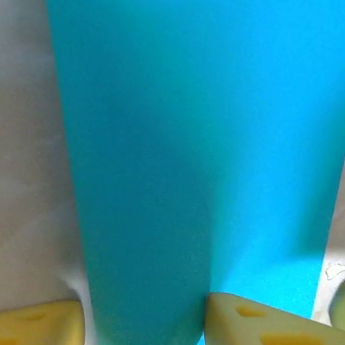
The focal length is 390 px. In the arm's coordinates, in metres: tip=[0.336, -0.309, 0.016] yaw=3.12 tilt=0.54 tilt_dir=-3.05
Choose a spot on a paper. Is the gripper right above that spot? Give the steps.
Paper: at (220, 107)
Spot straight below the gripper: (137, 310)
Gap right in the image ≈ 0.020 m
Gap up in the image ≈ 0.047 m
Image right, in the arm's axes = (cos(yaw), sin(yaw)) = (cos(3.12), sin(3.12)) = (-1.000, 0.022)
Image up, in the arm's axes = (-sin(yaw), cos(yaw)) = (-0.022, -1.000)
Move = gap right × image right + gap up × image up = 0.020 × (-1.000, 0.022) + 0.047 × (-0.022, -1.000) = (-0.021, -0.047) m
New position = tip + move = (0.336, -0.309) + (-0.021, -0.047) = (0.315, -0.356) m
Length of the move = √((-0.021)² + (-0.047)²) = 0.051 m
Lined up (within 0.02 m)? 0.051 ≥ 0.02, so no
